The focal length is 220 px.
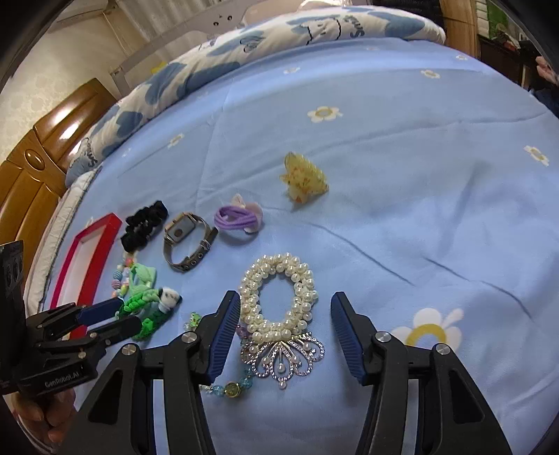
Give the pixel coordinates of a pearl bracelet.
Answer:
(279, 297)

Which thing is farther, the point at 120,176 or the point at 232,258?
the point at 120,176

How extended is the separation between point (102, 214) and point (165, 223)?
0.307 m

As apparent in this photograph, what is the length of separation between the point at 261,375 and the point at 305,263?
0.080 metres

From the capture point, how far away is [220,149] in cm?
29.4

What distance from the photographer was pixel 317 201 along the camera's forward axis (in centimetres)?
18.5

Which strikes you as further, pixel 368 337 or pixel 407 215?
pixel 407 215

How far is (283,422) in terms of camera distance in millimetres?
95

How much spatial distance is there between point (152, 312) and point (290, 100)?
372 millimetres

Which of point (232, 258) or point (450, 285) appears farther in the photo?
point (232, 258)

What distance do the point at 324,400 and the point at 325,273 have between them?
0.085 metres

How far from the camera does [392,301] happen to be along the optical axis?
11.7cm

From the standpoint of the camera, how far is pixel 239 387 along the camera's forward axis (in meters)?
0.115

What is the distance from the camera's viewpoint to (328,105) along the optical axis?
277 millimetres

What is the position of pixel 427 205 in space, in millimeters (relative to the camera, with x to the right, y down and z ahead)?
(116, -28, 146)

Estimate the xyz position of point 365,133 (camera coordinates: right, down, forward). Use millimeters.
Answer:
(95, -125, 218)

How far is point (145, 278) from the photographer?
0.185m

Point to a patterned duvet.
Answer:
(210,59)

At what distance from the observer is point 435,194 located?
0.489 feet
